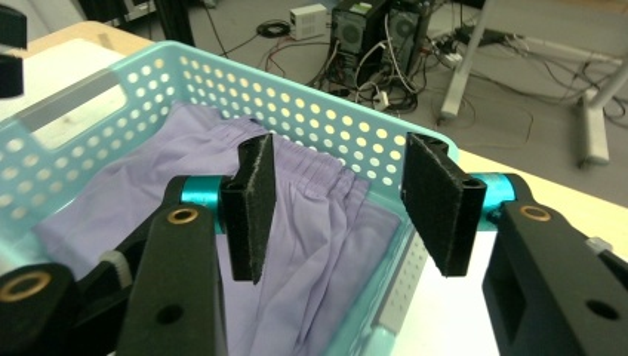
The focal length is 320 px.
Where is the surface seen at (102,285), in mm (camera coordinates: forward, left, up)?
(66, 44, -22)

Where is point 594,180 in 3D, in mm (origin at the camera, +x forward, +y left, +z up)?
(1197, -1053, -10)

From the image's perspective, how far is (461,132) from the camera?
4.472 ft

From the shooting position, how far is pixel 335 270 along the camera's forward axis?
9.45 inches

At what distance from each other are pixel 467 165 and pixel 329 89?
1.259m

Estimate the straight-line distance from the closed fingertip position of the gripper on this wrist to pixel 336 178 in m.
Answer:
0.164

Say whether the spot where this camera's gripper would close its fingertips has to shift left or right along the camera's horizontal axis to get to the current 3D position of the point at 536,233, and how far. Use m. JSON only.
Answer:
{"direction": "right", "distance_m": 0.037}

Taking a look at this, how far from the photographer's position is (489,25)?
1.414 meters

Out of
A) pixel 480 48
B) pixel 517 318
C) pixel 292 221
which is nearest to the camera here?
pixel 517 318

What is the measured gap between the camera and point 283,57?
1770 mm

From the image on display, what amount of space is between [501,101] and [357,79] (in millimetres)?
686

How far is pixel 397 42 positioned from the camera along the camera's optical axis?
1.493m

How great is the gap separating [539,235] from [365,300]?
18.0cm

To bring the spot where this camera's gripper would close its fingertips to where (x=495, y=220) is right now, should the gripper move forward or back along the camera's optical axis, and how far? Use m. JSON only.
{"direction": "back", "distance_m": 0.030}

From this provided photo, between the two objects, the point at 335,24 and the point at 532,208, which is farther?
the point at 335,24

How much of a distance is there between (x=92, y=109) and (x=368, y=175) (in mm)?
326

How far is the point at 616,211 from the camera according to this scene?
313mm

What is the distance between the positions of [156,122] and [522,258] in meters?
0.344

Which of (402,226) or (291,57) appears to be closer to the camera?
(402,226)

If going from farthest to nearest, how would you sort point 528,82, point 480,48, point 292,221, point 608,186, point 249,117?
1. point 480,48
2. point 528,82
3. point 608,186
4. point 249,117
5. point 292,221

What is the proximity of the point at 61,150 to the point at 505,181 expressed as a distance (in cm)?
31.2

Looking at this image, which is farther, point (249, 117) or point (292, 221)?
point (249, 117)

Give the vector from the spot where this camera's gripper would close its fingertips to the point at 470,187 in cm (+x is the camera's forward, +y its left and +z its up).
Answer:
(-3.6, -2.8, 0.4)

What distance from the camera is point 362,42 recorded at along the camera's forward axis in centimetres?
139.5

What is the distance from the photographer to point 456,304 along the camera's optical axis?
9.22 inches

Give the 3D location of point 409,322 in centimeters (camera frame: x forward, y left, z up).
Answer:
(22.5, -6.7, -10.2)

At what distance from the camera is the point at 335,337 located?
0.693 ft
